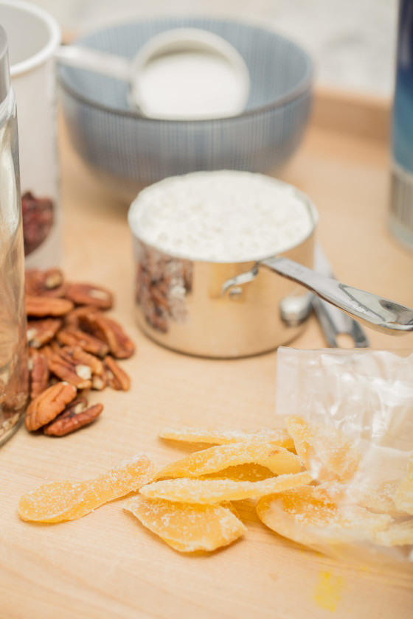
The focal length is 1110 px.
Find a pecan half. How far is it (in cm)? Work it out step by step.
Pixel: (73, 418)
Edge pixels: (45, 433), (101, 404)
Span in pixels = sqrt((101 - 45)^2 + (433 - 404)^2) = 63 px
Actual span: about 3.0 cm
Depth = focal length * actual span / span in pixels = 1110 * 3.0 / 63 = 52.9 cm
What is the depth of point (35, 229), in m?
0.602
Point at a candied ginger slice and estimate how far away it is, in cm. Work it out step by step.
Pixel: (220, 488)
Edge pixels: (141, 494), (310, 480)
Span in pixels = sqrt((310 - 141)^2 + (494 - 480)^2) = 170 px
Actual span: about 7.2 cm
Depth = focal length * actual span / span in pixels = 1110 * 7.2 / 170 = 47.0 cm
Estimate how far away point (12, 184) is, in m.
0.472
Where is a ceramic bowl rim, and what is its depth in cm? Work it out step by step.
Pixel: (247, 113)
Edge pixels: (63, 88), (313, 75)
Span in pixels = sqrt((313 - 63)^2 + (88 - 75)^2) = 250 px
Actual span: about 14.6 cm
Depth = focal length * actual span / span in pixels = 1110 * 14.6 / 250 = 64.8 cm
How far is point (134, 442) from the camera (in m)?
0.524
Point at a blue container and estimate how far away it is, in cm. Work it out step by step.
Pixel: (186, 141)
Edge pixels: (67, 124), (310, 95)
Span in pixels = sqrt((310 - 67)^2 + (124 - 95)^2) = 245 px
Actual span: about 14.5 cm
Depth = focal length * actual span / span in pixels = 1110 * 14.5 / 245 = 65.7 cm
